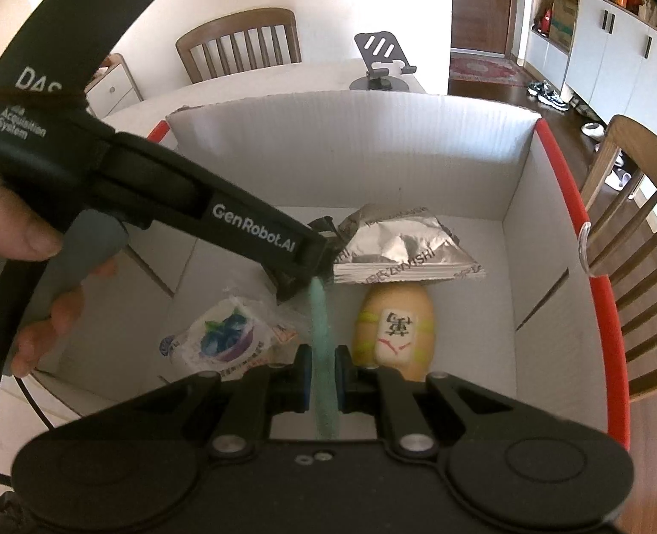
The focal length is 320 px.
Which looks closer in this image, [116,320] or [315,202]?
[116,320]

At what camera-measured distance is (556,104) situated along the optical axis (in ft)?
5.182

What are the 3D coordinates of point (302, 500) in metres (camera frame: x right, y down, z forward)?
(-0.004, 0.038, 0.041)

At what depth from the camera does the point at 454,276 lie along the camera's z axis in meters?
0.171

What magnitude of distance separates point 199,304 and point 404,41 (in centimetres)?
118.1

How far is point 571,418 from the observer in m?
0.097

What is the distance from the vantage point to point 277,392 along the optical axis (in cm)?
9.0

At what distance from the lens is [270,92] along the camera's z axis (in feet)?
1.391

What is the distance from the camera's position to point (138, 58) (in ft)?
3.023

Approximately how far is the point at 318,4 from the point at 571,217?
1.151 meters

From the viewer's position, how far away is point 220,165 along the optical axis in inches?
9.74

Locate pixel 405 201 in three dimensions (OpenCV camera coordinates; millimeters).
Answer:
(62, -53, 250)

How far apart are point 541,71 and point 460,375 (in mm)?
2813

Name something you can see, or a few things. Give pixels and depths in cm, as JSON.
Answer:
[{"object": "silver foil bag", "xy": [399, 251], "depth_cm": 18.0}, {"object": "blueberry packet", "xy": [229, 336], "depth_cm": 17.2}, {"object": "box", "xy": [353, 157], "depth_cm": 22.3}, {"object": "yellow egg-shaped toy", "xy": [395, 328], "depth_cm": 15.8}]

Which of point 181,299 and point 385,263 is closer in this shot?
point 385,263

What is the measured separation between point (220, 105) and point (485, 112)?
0.180 metres

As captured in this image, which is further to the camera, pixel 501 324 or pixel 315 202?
pixel 315 202

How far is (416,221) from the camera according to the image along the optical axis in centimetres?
18.8
